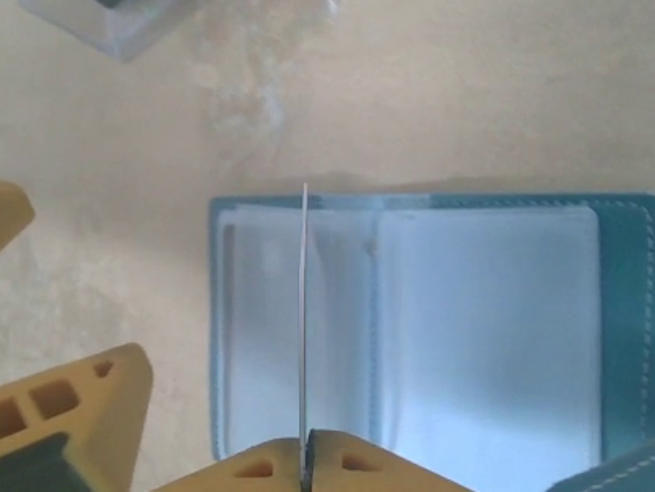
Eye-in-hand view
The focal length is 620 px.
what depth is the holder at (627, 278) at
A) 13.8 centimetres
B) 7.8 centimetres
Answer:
A
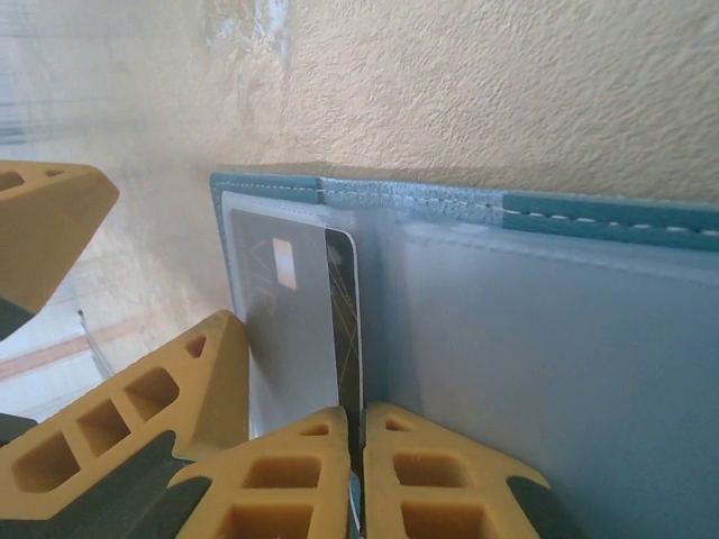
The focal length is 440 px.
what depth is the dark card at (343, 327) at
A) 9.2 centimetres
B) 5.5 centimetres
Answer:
A
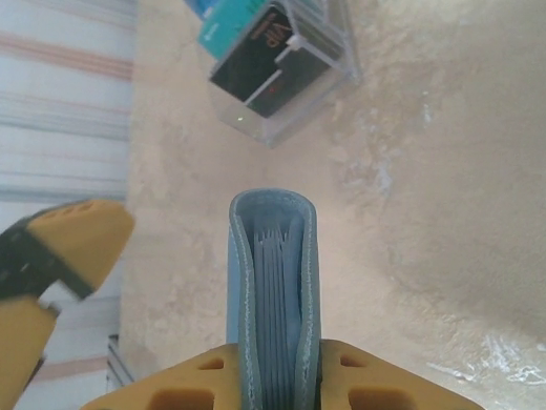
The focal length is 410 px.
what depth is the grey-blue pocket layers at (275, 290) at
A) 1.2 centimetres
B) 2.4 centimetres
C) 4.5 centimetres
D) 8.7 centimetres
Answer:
D
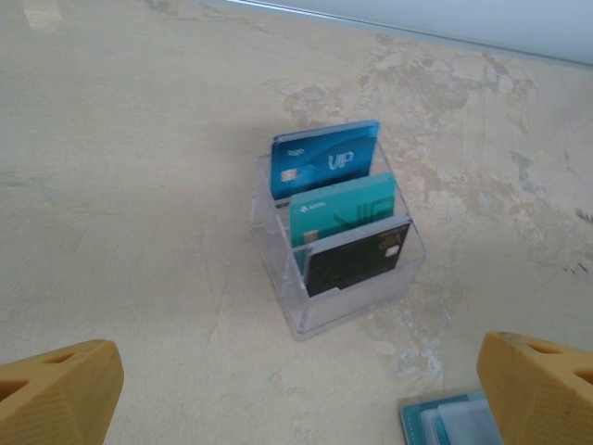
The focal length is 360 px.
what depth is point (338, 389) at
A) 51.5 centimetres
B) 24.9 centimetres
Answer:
B
